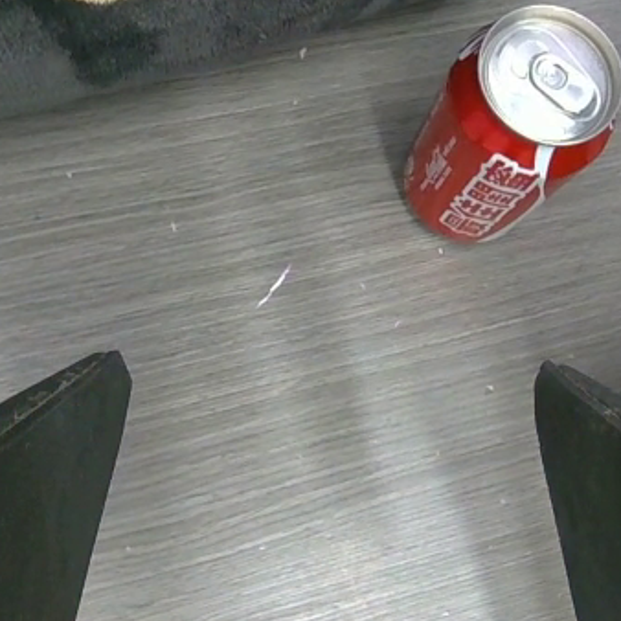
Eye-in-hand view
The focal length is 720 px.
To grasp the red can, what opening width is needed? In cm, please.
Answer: 6
